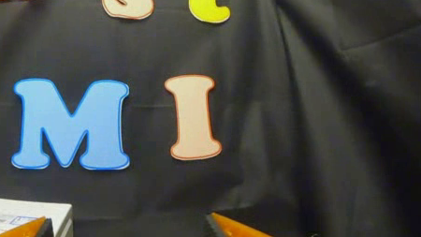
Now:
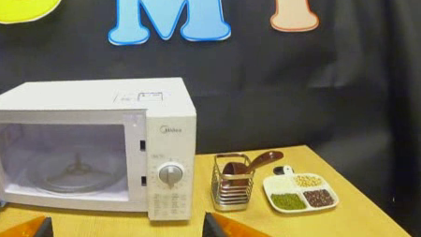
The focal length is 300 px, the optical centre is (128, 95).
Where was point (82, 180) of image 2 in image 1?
out of view
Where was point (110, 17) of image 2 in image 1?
[15, 141]
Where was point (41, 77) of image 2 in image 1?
out of view
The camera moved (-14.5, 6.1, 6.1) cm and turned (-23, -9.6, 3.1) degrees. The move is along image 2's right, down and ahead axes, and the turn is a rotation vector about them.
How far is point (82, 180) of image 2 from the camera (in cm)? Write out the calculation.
In image 1: out of view, so can't triangulate
Depth by eye ≈ 61.1 cm
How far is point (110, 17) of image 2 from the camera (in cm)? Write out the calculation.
In image 1: (15, 141)
Lens distortion: too large to triangulate
Depth by eye ≈ 81.1 cm
